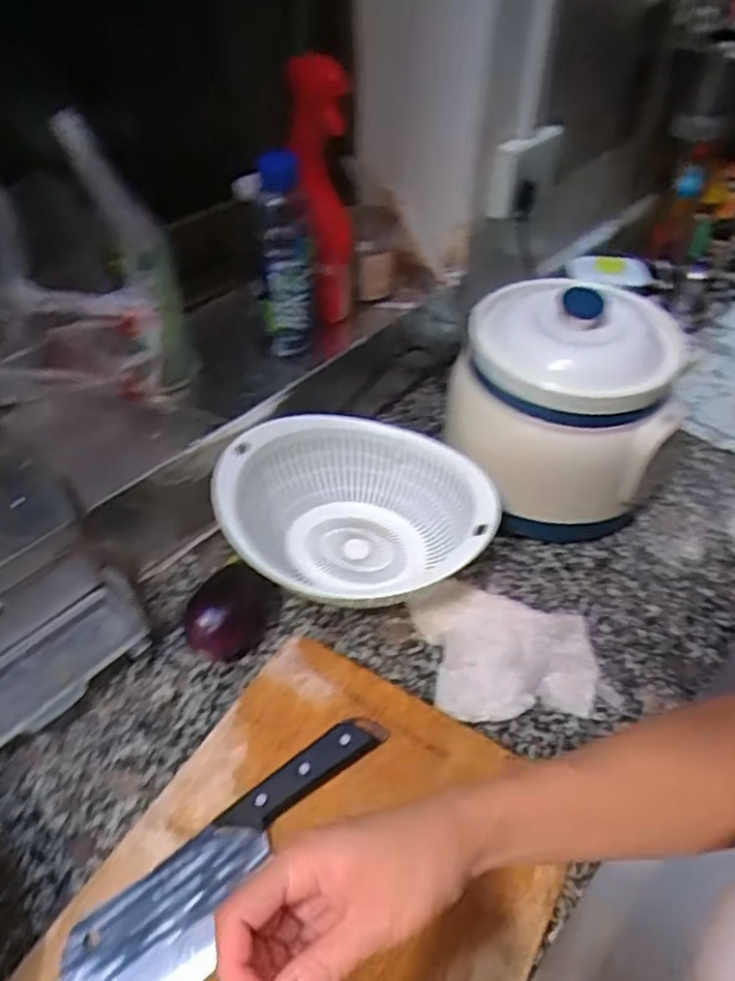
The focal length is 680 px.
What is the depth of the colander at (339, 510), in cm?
70.5
